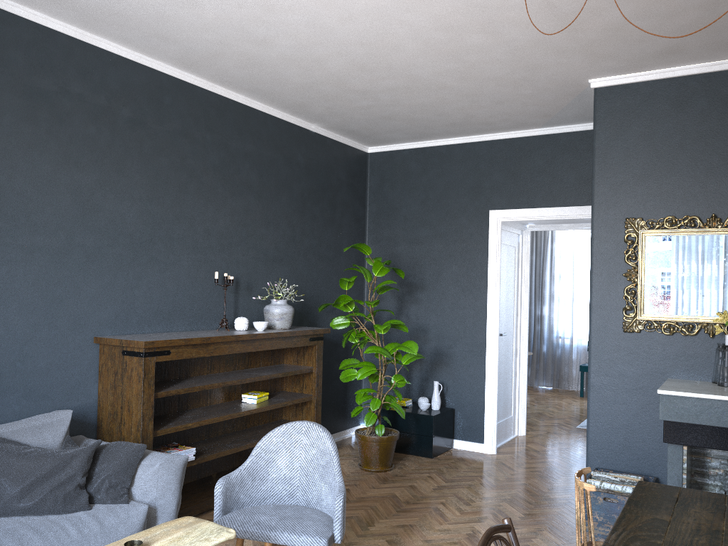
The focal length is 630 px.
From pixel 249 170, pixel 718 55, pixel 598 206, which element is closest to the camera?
pixel 718 55

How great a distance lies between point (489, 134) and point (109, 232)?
359 cm

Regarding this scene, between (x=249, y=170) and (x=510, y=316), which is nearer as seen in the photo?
(x=249, y=170)

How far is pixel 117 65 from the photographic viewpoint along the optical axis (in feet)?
13.1

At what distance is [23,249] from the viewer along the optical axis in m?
3.48

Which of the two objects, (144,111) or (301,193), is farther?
(301,193)

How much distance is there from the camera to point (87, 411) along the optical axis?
384 cm

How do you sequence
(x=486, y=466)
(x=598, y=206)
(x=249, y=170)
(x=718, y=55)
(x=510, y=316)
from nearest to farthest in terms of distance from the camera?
1. (x=718, y=55)
2. (x=598, y=206)
3. (x=249, y=170)
4. (x=486, y=466)
5. (x=510, y=316)

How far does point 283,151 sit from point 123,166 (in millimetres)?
1683

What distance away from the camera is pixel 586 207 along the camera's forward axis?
547 centimetres

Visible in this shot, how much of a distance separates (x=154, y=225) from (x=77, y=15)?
1.34 m

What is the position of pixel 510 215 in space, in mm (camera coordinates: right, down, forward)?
(1349, -628, 5821)

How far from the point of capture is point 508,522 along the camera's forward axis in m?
1.92

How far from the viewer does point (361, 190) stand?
21.5 ft

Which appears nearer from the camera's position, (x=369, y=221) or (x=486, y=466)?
(x=486, y=466)

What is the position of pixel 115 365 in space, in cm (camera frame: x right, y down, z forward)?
(-150, 49, 380)

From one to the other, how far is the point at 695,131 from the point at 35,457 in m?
4.24

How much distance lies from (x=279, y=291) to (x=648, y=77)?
10.6 ft

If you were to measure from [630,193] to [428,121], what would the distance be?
1.97 meters

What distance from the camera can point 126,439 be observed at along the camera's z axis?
12.3 feet

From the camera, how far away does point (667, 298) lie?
411cm

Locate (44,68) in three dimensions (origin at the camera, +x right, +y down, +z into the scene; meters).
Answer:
(-1.81, -1.21, 3.57)

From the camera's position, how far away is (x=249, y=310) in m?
5.10
